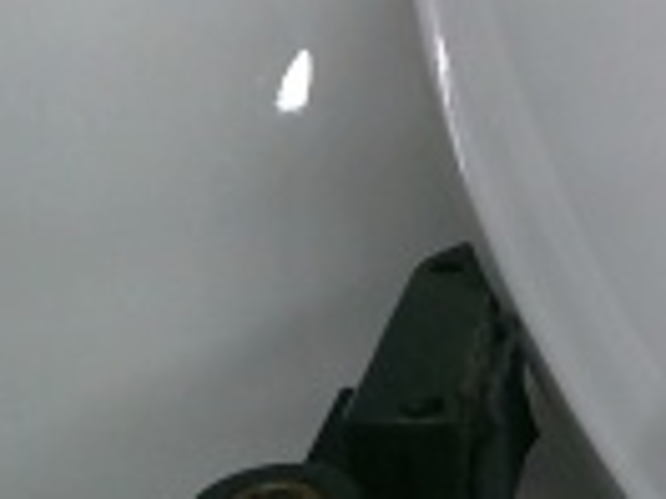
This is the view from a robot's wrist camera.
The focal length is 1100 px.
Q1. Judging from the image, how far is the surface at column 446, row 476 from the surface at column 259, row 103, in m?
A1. Approx. 0.07m.

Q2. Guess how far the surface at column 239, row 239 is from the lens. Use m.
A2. Approx. 0.13m.

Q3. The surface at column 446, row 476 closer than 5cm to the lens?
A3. No.

